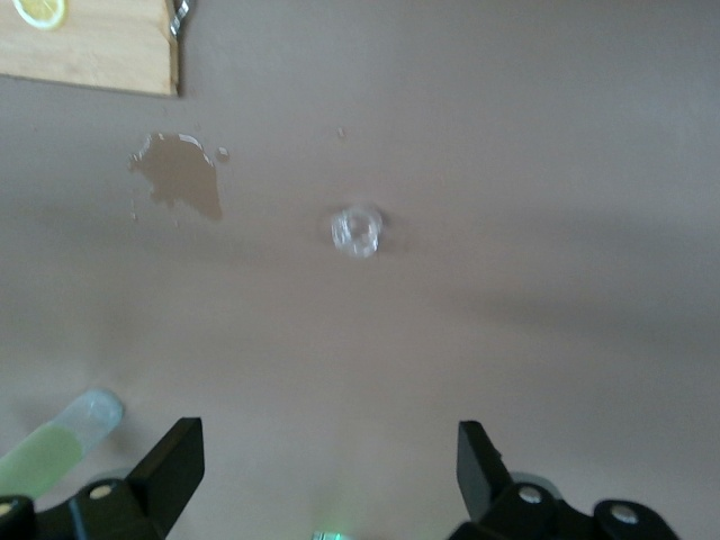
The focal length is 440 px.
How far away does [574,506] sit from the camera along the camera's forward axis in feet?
1.952

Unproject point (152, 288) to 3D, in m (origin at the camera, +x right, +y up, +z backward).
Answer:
(-0.287, -0.023, -0.591)

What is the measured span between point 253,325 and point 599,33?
50.8cm

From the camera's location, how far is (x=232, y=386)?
0.625 meters

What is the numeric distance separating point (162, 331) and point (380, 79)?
0.444 m

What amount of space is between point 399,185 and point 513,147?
0.126m

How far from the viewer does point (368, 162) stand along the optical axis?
19.16 inches

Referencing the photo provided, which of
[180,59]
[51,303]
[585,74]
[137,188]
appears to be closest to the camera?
[585,74]

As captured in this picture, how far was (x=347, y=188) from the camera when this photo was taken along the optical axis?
501mm

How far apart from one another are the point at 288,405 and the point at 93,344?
306 mm

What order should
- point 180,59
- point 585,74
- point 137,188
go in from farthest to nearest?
1. point 137,188
2. point 180,59
3. point 585,74

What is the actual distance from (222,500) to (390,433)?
325 mm

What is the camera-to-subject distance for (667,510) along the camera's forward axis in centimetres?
57.3

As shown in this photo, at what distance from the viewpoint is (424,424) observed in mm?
592

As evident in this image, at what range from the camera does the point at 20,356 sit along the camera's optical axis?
0.673 metres

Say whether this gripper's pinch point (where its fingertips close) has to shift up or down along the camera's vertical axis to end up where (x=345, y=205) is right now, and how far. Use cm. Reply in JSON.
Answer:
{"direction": "up", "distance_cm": 13.7}

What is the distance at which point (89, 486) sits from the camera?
116 mm

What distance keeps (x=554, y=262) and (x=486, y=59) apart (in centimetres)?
22.9

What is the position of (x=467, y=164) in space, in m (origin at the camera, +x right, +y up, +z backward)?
(0.113, 0.116, -0.469)

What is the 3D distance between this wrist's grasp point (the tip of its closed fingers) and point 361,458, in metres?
0.511

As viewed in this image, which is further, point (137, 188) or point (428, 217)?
point (137, 188)

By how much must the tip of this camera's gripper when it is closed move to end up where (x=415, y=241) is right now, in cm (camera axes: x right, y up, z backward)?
(7.2, 9.6, -34.4)

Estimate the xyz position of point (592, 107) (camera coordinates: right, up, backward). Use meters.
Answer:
(0.229, 0.164, -0.431)

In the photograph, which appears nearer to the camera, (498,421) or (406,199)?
(406,199)

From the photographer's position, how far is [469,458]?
0.436 feet

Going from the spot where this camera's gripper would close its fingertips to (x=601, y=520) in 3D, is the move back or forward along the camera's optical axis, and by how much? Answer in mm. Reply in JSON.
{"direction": "back", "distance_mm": 67}
